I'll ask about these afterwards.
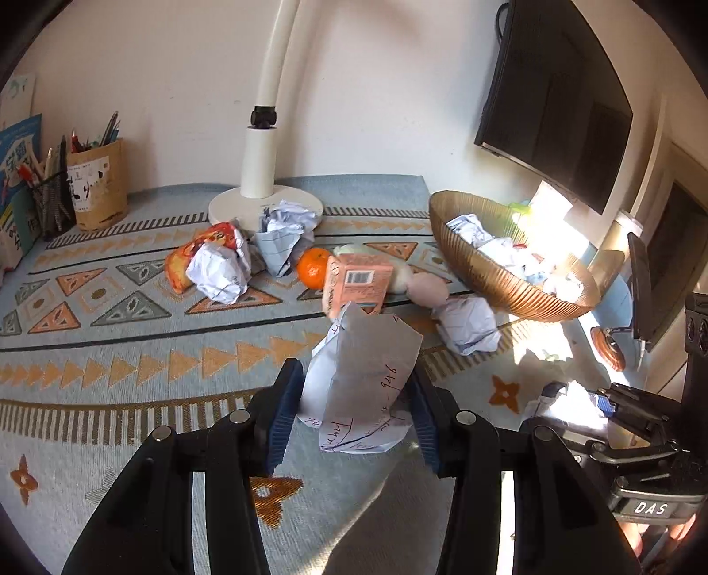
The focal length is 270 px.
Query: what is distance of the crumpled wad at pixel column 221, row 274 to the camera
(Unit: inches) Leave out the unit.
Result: 7.5
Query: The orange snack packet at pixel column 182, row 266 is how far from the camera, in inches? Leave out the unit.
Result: 8.1
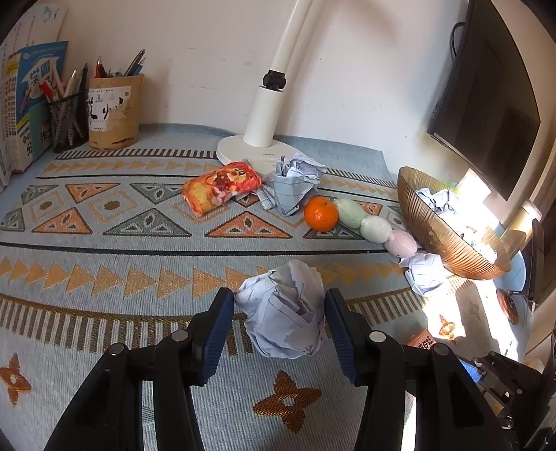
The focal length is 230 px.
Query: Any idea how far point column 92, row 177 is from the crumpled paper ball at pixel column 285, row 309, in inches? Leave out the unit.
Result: 11.2
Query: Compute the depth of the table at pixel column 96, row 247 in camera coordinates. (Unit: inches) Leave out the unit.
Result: 5.7
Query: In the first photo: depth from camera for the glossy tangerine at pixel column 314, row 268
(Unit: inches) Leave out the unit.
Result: 9.2
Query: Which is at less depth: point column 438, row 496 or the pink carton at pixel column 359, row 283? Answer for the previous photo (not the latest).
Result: point column 438, row 496
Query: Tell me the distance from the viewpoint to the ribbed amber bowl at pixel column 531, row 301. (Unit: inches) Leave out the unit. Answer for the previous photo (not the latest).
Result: 8.3
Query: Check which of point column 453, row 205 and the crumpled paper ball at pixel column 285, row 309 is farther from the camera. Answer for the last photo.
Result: point column 453, row 205
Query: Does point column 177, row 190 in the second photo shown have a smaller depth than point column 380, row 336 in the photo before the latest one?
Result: Nope
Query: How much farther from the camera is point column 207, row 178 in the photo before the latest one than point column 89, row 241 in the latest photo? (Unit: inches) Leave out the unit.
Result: 8.5
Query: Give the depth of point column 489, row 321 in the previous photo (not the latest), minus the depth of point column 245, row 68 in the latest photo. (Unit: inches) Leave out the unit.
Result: -4.1
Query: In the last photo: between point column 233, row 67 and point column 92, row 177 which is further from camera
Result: point column 233, row 67
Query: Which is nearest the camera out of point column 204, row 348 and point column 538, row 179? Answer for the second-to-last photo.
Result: point column 204, row 348
